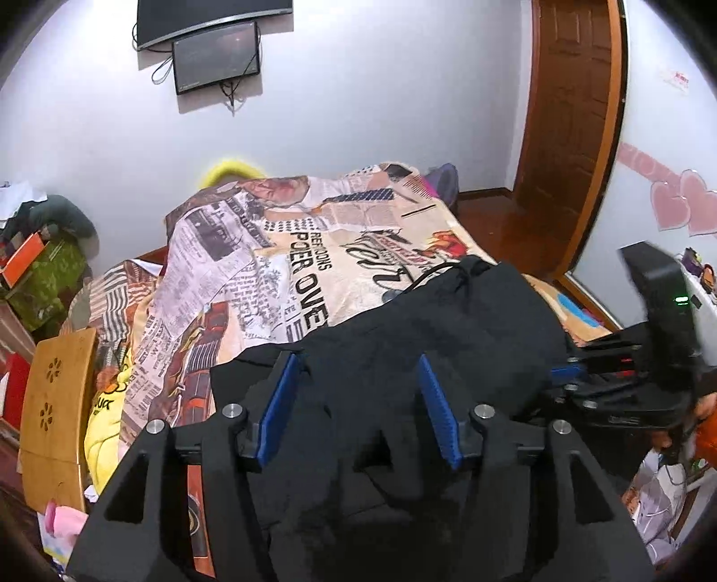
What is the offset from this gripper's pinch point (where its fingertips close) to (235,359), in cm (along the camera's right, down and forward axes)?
(-18.6, 7.0, 24.3)

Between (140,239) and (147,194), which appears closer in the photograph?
(147,194)

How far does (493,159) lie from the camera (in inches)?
71.79

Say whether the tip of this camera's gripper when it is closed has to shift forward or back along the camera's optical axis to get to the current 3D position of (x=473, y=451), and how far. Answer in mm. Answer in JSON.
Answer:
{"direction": "back", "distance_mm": 70}

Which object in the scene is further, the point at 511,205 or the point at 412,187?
the point at 511,205

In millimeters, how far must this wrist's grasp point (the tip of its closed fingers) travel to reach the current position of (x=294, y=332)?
310

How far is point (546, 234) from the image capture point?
5.432 feet

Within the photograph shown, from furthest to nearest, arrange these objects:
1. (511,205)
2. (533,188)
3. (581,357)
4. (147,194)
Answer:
(511,205), (533,188), (147,194), (581,357)

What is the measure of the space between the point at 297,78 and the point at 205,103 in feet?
1.491

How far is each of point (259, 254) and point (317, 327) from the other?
21.2cm

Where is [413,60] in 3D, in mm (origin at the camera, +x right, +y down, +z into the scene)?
(302, -1284, 1128)

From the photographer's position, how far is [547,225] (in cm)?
174.9

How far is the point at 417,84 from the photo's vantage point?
124.3 cm

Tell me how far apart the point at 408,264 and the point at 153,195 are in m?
1.339

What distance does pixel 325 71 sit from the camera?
104.1 centimetres

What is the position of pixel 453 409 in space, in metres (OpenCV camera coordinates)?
(0.029, 0.038, 0.077)

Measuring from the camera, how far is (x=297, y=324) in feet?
1.397

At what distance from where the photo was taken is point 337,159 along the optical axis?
1.402 m

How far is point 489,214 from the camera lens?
5.933ft

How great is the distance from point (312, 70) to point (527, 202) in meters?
1.850

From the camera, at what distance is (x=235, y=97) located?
96.1 cm

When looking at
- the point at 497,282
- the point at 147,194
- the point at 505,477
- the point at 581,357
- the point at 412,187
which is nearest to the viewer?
the point at 505,477

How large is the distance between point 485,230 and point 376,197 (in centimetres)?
121.4

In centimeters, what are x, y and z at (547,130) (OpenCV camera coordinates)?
(138.4, -116.3, 142.2)

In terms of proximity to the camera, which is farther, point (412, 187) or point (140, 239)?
point (140, 239)

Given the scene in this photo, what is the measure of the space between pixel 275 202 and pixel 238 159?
773 mm

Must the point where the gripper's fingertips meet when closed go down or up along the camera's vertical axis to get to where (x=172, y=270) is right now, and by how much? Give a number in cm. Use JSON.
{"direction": "up", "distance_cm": 7.3}
